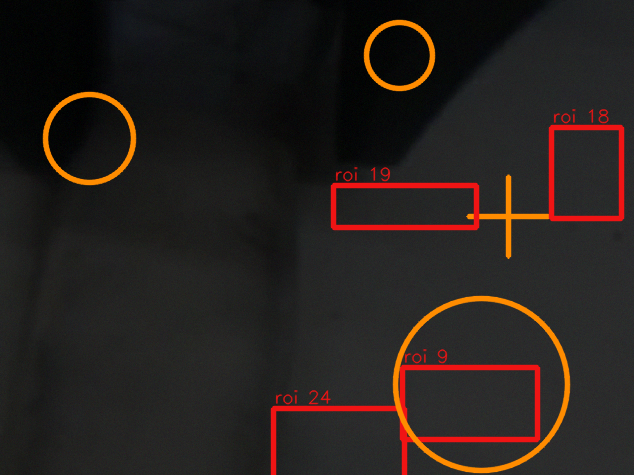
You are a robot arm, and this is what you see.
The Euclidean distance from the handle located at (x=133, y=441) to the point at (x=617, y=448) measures 0.051 m.
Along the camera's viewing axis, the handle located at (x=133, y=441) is 0.102 m out.
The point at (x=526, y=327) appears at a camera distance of 0.122 m.
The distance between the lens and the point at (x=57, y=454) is 0.101 m.
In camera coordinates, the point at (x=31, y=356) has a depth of 0.106 m.
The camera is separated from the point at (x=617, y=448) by 0.120 m.
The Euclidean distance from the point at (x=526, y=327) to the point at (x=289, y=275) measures 0.027 m.
